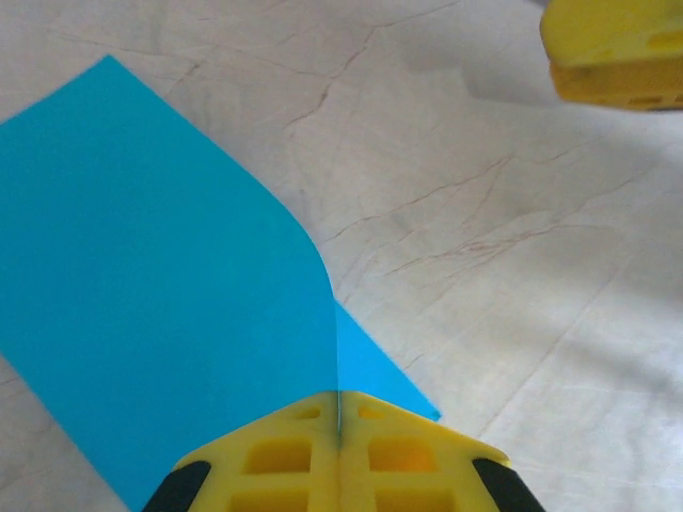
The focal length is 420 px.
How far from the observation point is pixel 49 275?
146 millimetres

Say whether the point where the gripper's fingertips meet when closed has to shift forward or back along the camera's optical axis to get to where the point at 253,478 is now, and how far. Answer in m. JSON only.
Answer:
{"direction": "back", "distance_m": 0.033}

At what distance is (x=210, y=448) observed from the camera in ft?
0.222

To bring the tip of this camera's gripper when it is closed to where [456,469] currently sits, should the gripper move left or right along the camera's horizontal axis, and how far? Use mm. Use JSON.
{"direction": "right", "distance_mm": 17}

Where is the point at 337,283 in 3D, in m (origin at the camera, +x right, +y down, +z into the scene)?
(0.001, 0.010, 0.163)

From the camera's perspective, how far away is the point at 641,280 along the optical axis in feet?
0.615

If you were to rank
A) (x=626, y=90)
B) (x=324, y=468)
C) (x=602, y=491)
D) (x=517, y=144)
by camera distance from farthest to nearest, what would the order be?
(x=517, y=144) > (x=602, y=491) > (x=626, y=90) > (x=324, y=468)

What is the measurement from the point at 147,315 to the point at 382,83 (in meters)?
0.137

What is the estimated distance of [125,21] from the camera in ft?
0.567

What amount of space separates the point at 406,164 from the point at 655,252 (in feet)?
0.409

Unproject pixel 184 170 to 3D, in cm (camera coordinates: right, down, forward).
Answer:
(-5.8, -3.3, 16.0)

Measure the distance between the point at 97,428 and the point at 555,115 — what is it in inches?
9.11

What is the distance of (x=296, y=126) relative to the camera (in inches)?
6.90

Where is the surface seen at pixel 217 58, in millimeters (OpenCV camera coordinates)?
(-50, -84, 176)

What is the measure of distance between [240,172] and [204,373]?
0.254 ft

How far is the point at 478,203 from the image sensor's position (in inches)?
7.16

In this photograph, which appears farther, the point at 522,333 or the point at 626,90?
the point at 522,333

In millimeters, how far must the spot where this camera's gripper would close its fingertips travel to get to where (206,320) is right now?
73

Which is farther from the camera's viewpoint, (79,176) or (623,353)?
(623,353)

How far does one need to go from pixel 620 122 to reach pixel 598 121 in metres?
0.013

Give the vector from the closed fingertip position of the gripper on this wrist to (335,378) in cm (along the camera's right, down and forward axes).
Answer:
(-0.1, 0.8, 5.8)

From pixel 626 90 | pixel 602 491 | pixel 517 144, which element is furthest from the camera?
pixel 517 144

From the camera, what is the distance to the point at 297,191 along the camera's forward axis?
0.169m

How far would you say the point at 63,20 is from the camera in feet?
0.552

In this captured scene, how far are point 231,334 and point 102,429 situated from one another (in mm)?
51

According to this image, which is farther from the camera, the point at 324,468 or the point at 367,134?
the point at 367,134

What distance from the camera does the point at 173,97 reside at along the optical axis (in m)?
0.169
